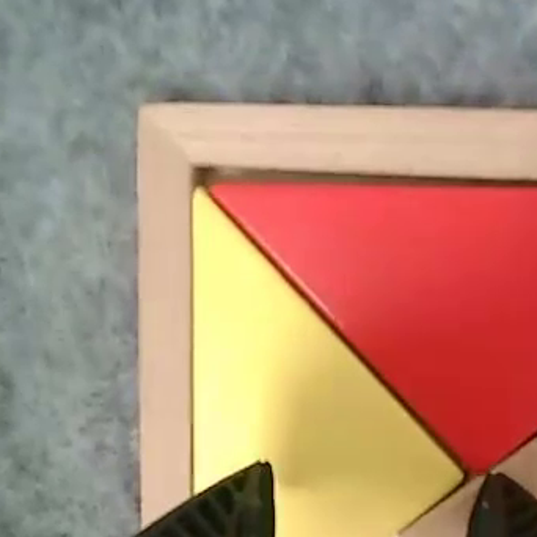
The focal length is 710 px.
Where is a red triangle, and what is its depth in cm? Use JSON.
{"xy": [492, 302], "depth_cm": 11.4}
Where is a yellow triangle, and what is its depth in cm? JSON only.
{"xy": [286, 398], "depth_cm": 12.3}
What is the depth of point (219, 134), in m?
0.114
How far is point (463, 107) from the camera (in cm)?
11.4
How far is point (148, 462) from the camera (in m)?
0.132
